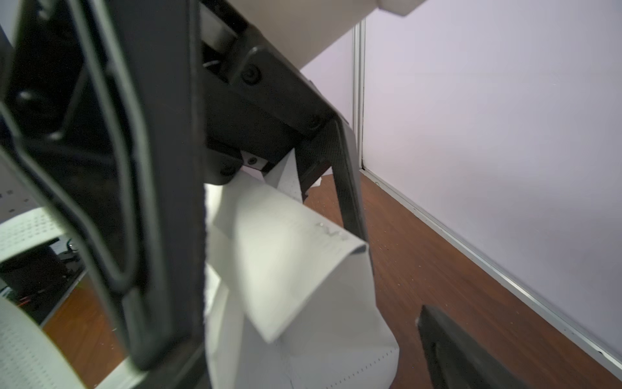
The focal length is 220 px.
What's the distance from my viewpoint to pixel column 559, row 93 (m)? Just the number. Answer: 0.262
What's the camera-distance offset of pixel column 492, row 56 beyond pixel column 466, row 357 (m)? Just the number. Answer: 0.257
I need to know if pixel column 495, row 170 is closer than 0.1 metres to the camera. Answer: no
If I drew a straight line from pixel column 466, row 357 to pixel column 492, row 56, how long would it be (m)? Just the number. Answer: 0.415
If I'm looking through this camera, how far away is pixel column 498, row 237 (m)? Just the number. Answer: 0.365
